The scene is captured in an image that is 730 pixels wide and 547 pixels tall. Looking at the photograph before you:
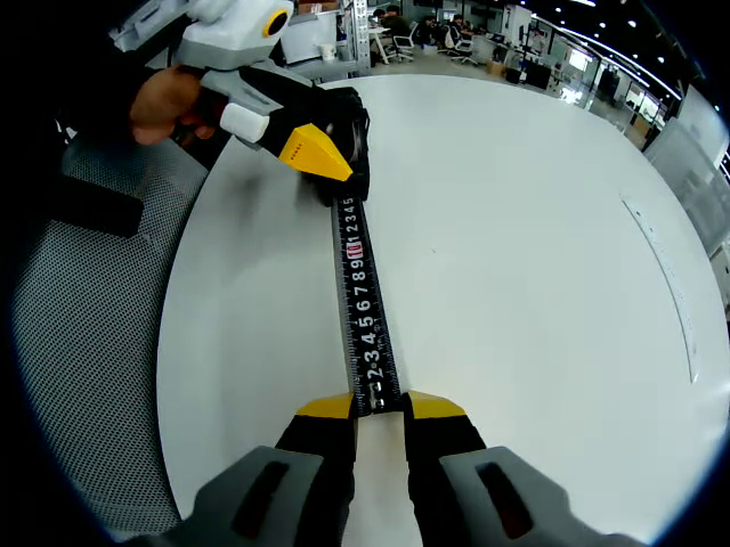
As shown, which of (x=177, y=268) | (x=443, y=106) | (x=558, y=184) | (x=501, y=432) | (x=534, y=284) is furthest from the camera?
(x=443, y=106)

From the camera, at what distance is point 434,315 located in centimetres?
14.8

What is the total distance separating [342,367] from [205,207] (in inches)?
9.13

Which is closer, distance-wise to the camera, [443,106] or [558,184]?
[558,184]

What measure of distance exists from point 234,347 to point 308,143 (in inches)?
5.67

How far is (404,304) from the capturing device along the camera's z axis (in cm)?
15.3

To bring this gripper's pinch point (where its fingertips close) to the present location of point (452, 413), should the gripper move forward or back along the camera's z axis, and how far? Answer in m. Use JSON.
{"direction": "back", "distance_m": 0.042}

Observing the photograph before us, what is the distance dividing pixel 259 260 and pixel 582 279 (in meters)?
0.272

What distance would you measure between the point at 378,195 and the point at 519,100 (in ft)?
1.559

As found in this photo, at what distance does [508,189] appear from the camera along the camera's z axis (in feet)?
0.657

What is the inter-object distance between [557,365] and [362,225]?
0.173 m

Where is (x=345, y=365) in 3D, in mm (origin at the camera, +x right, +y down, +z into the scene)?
(-17, 51, 137)

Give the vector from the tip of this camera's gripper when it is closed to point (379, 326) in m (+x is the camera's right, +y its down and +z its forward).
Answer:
(-0.001, -0.036, 0.006)

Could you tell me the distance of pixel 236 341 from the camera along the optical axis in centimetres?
14.6

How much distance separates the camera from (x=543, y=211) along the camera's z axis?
18.7cm

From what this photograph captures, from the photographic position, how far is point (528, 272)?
0.517 feet

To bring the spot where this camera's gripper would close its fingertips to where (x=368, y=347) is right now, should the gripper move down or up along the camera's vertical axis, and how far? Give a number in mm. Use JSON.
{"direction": "up", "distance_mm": 26}

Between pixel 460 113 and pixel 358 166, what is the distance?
0.814 feet

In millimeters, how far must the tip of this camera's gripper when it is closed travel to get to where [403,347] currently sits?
29

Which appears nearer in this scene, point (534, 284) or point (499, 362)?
point (499, 362)

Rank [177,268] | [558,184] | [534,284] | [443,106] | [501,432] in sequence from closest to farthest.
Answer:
[501,432], [534,284], [177,268], [558,184], [443,106]

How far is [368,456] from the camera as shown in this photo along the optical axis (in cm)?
11.0

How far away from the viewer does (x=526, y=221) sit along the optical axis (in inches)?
7.13

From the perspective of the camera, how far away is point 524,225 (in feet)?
0.588

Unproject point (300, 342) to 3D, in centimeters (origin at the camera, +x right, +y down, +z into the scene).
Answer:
(-4.6, 4.0, 14.5)

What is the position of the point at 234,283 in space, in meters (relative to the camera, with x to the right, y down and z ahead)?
(-0.110, 0.003, 0.168)

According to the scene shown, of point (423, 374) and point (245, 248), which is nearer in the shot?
point (423, 374)
